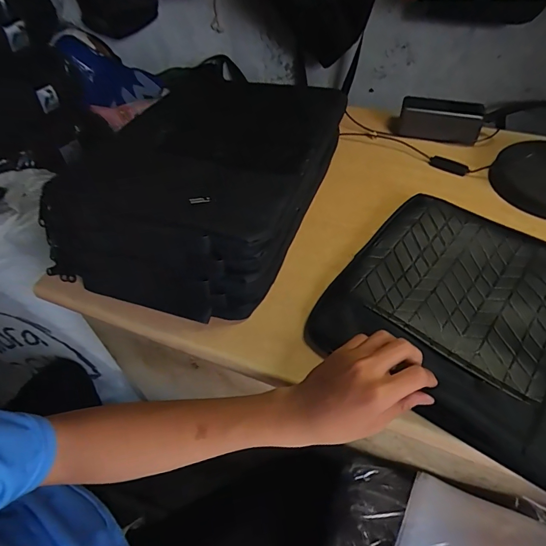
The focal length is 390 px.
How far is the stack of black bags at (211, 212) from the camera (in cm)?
52.4
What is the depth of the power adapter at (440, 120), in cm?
65.0
